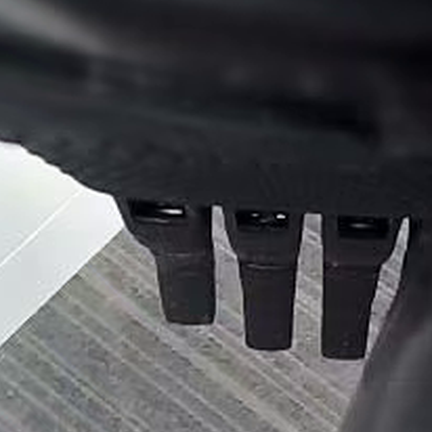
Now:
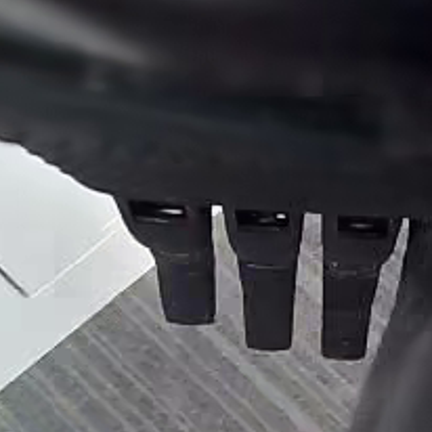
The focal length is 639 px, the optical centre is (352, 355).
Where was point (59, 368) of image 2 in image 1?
out of view
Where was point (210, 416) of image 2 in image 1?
[165, 414]
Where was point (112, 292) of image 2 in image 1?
[45, 294]
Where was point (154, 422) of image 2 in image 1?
[105, 427]
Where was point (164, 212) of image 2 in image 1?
on the gripper
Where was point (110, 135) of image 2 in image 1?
on the gripper
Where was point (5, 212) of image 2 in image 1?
out of view
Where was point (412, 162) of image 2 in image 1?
on the gripper
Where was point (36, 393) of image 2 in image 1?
out of view
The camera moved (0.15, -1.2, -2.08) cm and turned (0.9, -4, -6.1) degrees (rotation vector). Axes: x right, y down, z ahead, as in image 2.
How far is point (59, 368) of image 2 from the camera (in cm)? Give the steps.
Match in image 1: out of view, so can't triangulate
Estimated depth ≈ 67.6 cm
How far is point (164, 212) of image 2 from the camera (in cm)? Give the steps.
Match in image 1: it moves with the camera, so can't triangulate
Estimated depth ≈ 10.9 cm
